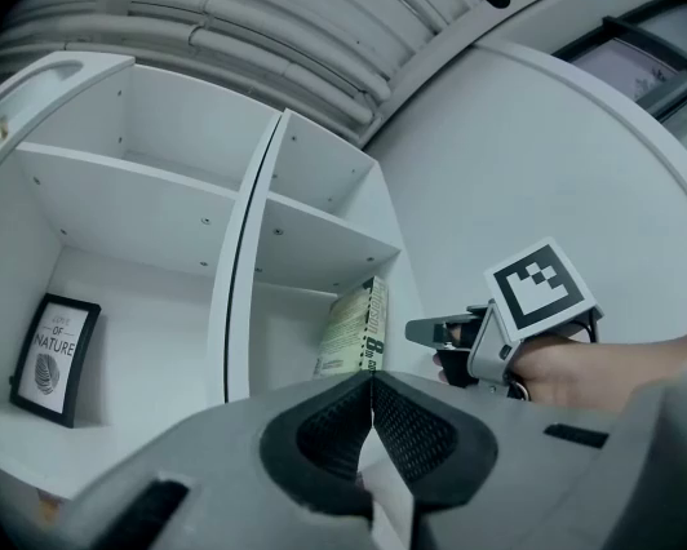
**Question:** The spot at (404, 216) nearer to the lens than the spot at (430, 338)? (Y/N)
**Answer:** N.

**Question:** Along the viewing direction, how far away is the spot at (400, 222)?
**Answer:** ~844 mm.

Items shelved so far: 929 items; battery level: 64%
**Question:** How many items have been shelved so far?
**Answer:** 929 items

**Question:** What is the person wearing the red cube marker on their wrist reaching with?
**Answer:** The cube marker is white with a black pattern, not red, and the person has a gripper device on their hand.

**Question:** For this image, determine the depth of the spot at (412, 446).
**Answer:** ~65 mm.

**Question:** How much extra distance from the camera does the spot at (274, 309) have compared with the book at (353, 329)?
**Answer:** ~82 mm.

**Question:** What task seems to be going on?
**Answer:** Someone seems to be using hand-held grippers to handle or arrange items on the shelves.

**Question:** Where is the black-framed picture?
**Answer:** It is standing on a white shelf in the left-hand section of the shelving.

